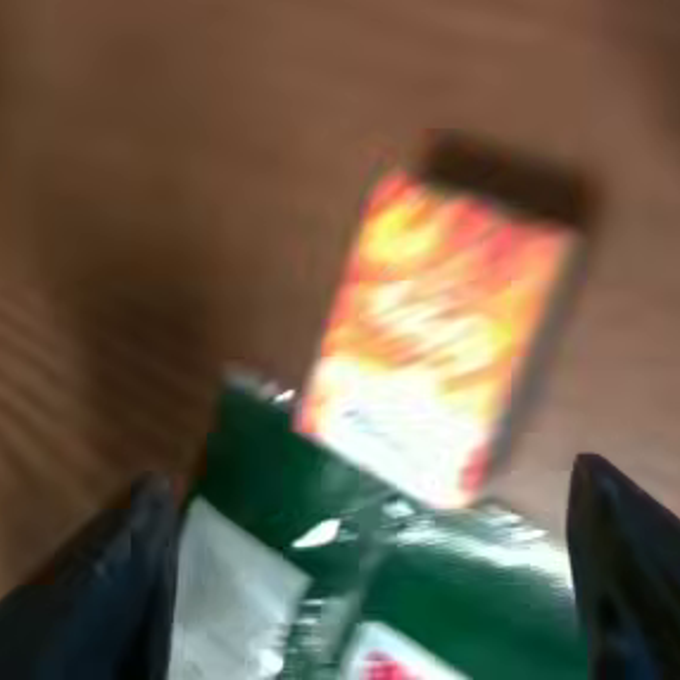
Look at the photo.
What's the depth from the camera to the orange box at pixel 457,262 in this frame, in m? Close to 0.198 meters.
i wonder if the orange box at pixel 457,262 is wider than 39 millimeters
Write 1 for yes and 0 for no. 1
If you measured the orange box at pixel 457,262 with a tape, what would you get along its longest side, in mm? 81 millimeters, roughly.
